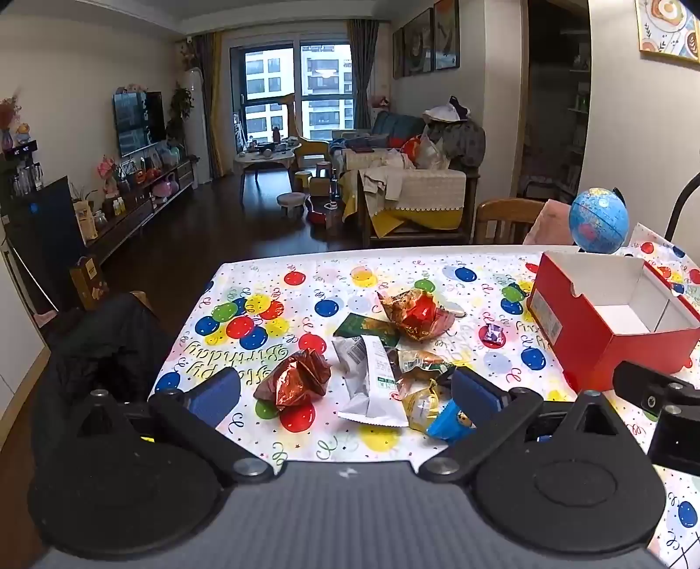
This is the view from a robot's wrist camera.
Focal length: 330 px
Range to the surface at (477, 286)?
~56.8 cm.
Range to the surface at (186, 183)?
~367.2 cm.
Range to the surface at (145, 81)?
~274.1 cm.
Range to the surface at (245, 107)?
~427.1 cm.
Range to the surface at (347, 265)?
~63.4 cm.
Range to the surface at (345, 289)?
~56.5 cm.
